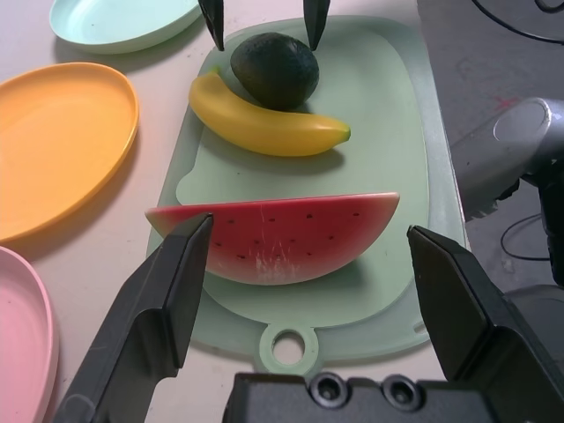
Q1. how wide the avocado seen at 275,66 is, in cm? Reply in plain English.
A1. The estimated width of the avocado seen at 275,66 is 6.0 cm.

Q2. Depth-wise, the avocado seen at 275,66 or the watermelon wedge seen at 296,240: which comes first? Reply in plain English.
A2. Between the avocado seen at 275,66 and the watermelon wedge seen at 296,240, the one that comes first in depth is the watermelon wedge.

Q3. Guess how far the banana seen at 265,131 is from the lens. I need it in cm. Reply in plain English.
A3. The banana seen at 265,131 lies at roughly 24.2 cm from the camera.

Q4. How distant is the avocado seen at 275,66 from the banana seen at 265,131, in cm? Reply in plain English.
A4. The distance of the banana seen at 265,131 from the avocado seen at 275,66 is about 4.6 cm.

